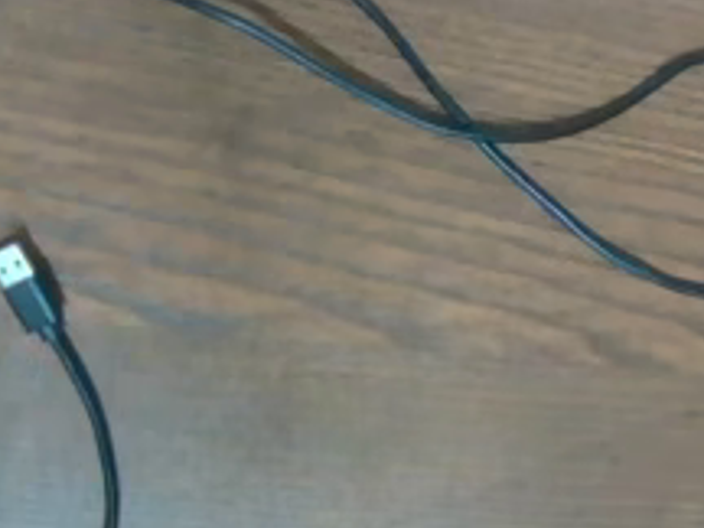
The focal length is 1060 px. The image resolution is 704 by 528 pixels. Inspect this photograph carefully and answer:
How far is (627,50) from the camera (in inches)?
17.11

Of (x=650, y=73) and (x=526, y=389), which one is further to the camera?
(x=650, y=73)

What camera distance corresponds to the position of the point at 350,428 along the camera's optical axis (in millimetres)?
393

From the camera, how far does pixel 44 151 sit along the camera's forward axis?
0.379 meters

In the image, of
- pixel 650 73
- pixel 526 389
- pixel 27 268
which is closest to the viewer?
pixel 27 268

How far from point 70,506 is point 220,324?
0.080 meters

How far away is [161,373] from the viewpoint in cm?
38.1

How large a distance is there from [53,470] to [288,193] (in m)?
0.128

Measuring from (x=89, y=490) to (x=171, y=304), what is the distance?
0.070 m

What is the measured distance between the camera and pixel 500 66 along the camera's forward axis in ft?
1.381

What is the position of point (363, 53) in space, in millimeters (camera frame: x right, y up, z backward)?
(5, 81, -409)

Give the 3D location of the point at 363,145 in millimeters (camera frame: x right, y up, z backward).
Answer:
(5, 46, -405)

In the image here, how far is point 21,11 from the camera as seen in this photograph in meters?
0.382

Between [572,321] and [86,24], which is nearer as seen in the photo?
[86,24]

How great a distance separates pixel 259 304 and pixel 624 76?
178mm

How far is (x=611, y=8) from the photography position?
17.11 inches

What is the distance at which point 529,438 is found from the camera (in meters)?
0.408

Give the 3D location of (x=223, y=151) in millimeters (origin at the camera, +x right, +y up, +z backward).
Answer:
(-47, 42, -393)

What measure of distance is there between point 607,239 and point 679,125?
60mm

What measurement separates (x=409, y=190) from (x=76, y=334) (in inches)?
5.24

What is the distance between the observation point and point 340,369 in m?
0.395

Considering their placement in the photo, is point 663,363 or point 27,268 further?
point 663,363

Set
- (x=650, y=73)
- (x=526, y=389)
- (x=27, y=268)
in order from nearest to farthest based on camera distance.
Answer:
(x=27, y=268) → (x=526, y=389) → (x=650, y=73)
